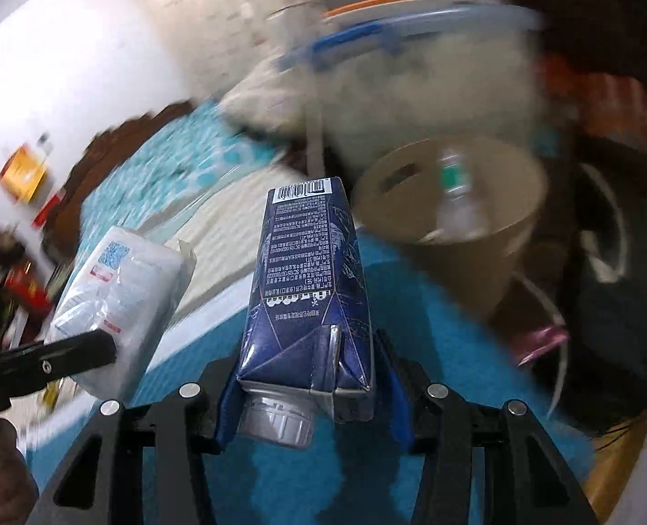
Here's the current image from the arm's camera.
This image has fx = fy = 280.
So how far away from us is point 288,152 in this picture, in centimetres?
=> Roughly 65.5 centimetres
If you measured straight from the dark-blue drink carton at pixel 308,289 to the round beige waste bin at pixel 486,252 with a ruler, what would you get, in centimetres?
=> Roughly 16.6 centimetres
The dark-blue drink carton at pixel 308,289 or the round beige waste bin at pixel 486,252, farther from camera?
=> The round beige waste bin
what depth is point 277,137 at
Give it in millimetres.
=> Roughly 571 millimetres
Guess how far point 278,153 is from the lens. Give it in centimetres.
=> Roughly 65.5 centimetres
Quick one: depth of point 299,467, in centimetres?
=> Roughly 11.1 centimetres
